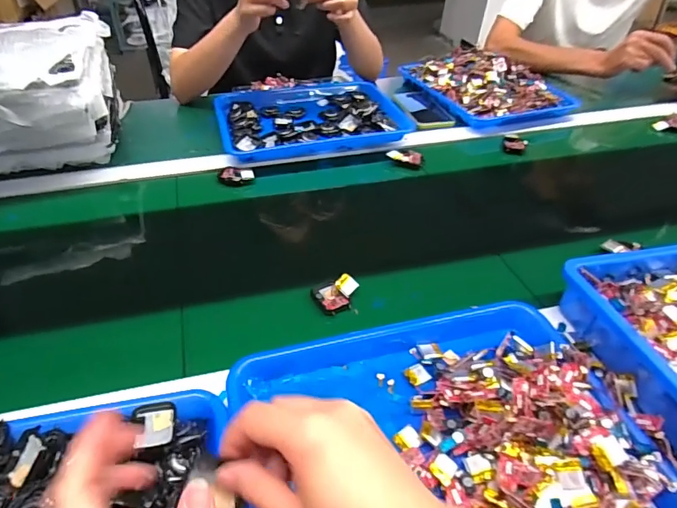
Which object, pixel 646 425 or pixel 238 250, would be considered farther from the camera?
pixel 238 250

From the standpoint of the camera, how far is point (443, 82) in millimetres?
932

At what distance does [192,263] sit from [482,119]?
68.1cm

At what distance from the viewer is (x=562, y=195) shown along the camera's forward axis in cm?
131.0

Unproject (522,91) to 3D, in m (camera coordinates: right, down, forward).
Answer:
(0.344, -0.307, 0.876)

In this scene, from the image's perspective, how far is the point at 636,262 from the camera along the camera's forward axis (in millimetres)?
524

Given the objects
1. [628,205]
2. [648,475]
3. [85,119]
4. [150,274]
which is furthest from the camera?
[628,205]

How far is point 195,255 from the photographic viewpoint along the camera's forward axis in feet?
3.29

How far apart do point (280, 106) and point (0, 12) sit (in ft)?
4.25

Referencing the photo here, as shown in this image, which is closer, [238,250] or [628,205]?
[238,250]

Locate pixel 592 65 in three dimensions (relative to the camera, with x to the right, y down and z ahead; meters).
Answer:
(0.535, -0.402, 1.003)

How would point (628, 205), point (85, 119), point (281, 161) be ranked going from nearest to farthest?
point (85, 119)
point (281, 161)
point (628, 205)

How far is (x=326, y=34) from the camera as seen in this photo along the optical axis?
1.03m

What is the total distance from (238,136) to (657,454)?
64.6 centimetres

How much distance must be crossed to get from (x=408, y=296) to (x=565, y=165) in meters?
0.94

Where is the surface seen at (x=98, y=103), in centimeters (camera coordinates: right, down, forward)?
(-34.0, -21.2, 59.6)

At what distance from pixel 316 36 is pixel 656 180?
1059 mm

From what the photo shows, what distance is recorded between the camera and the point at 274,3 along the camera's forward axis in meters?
0.70

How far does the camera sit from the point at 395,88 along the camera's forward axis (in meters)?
1.02

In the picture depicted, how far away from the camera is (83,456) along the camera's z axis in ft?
0.67

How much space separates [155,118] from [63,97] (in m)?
0.29

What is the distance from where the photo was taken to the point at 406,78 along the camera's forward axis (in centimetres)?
100.0

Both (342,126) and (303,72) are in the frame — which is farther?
(303,72)
